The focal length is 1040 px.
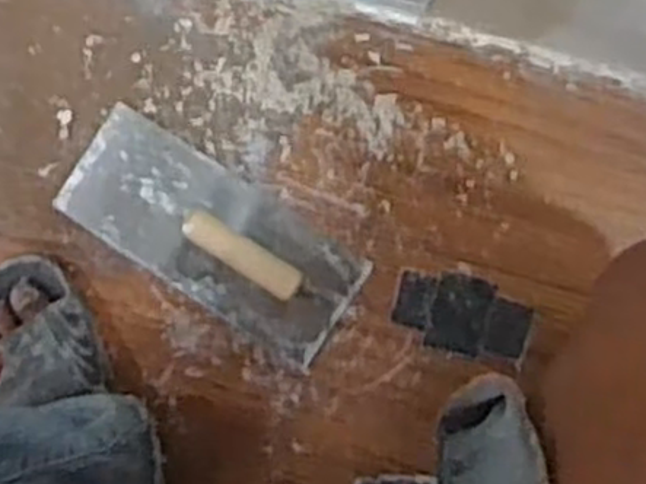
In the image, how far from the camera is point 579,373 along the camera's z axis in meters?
0.648

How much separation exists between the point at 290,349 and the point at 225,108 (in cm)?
21.8

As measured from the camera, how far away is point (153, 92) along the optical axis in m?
0.907

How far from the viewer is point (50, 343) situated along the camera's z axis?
84.2 cm

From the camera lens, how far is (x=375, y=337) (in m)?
0.905

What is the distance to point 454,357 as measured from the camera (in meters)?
0.906

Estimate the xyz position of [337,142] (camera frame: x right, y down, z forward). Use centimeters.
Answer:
(1.1, -8.7, 90.4)

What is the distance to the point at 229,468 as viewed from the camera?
0.900 meters

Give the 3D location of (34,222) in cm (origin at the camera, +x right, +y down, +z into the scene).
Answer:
(-25.9, -1.8, 90.7)

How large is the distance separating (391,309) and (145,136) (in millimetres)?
262

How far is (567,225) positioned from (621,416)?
30.5 cm

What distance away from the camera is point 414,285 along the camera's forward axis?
90.6cm

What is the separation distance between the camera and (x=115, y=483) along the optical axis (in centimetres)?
77.9

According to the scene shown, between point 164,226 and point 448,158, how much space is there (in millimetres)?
252

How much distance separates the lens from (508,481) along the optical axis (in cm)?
61.1

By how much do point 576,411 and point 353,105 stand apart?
0.367m

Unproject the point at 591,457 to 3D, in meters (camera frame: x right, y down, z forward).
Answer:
(0.151, 0.123, 0.614)
